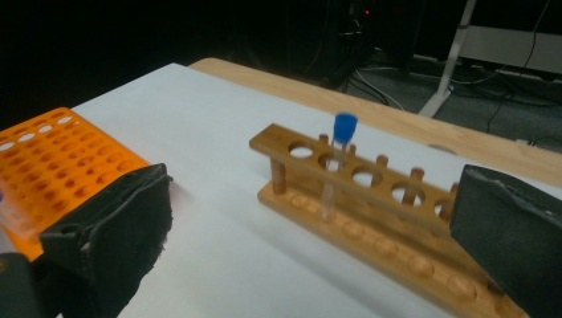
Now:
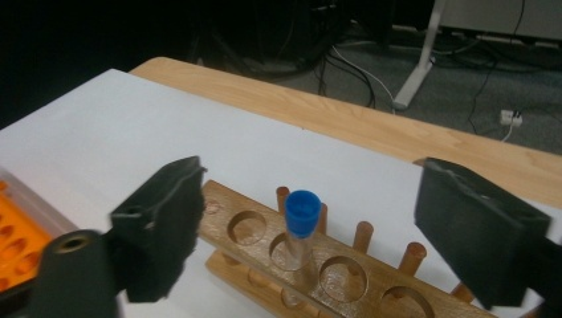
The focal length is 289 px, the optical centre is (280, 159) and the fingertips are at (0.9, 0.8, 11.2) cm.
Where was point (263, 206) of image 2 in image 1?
[311, 139]
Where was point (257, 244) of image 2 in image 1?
[308, 158]
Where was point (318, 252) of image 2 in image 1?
[350, 163]
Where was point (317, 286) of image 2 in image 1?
[349, 179]
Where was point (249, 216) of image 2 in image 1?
[301, 145]
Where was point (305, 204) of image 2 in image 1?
[348, 121]
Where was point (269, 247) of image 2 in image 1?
[317, 159]
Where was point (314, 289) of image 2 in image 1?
[347, 180]
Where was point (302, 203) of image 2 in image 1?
[346, 119]
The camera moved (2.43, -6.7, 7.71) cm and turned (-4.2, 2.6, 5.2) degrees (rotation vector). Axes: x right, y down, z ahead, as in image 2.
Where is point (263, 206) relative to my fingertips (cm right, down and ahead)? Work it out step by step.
Match in image 1: (311, 139)
Lens distortion: small
Corrected for the turn = (311, 139) rotated by (4.2, -2.6, -5.2) degrees = (295, 116)
Parallax in y = 116 - 206 = -90 px
Pixels from centre = 116 - 159 = -43 px
Depth = (focal length × move down - pixels from centre × move ahead) / parallax = (289 × (-6.7) - (-43) × 7.71) / (-90) = (-1936.3 - (-331.53)) / (-90) = -1604.77 / (-90) = 17.8 cm
Right of the camera = (x - centre x) × depth / focal length = (263 - 280) × 17.8 / 289 = -1.0 cm
Down from the camera = (y - centre y) × depth / focal length = (206 - 159) × 17.8 / 289 = 2.9 cm
From the fingertips = (right, down, depth) - fingertips = (-1.0, 2.9, 17.8) - (0.9, 0.8, 11.2) = (-1.9, 2.1, 6.6) cm
Between the fingers? no
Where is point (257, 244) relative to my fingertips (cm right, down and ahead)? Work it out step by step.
Match in image 1: (308, 158)
Lens distortion: small
Corrected for the turn = (308, 158) rotated by (4.2, -2.6, -5.2) degrees = (294, 135)
Parallax in y = 135 - 244 = -109 px
Pixels from centre = 135 - 159 = -24 px
Depth = (focal length × move down - pixels from centre × move ahead) / parallax = (289 × (-6.7) - (-24) × 7.71) / (-109) = (-1936.3 - (-185.04)) / (-109) = -1751.26 / (-109) = 16.1 cm
Right of the camera = (x - centre x) × depth / focal length = (257 - 280) × 16.1 / 289 = -1.3 cm
Down from the camera = (y - centre y) × depth / focal length = (244 - 159) × 16.1 / 289 = 4.7 cm
From the fingertips = (right, down, depth) - fingertips = (-1.3, 4.7, 16.1) - (0.9, 0.8, 11.2) = (-2.2, 3.9, 4.9) cm
Between the fingers? no
